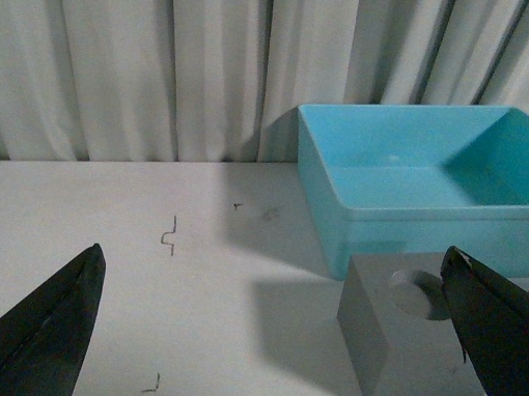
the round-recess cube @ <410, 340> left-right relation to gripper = Right
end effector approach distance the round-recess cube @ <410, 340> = 0.107 meters
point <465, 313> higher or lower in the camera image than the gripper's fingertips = Lower
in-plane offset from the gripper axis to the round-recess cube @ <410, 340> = Right by 0.118 meters, down by 0.178 meters
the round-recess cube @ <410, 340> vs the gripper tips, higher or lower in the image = Lower
